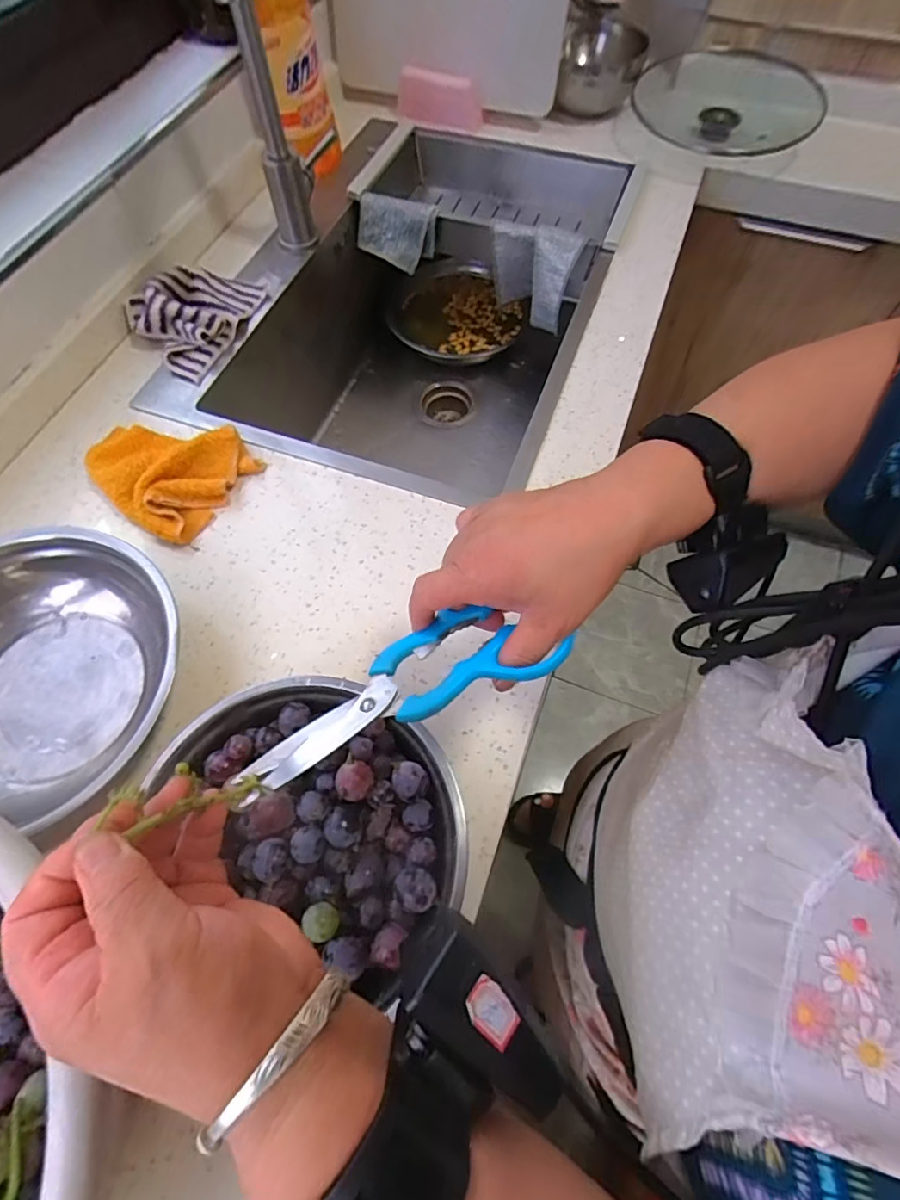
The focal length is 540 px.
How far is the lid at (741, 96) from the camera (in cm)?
83.9
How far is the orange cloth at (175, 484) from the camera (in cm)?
53.6
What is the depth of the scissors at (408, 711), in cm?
29.9
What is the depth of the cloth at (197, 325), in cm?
62.6
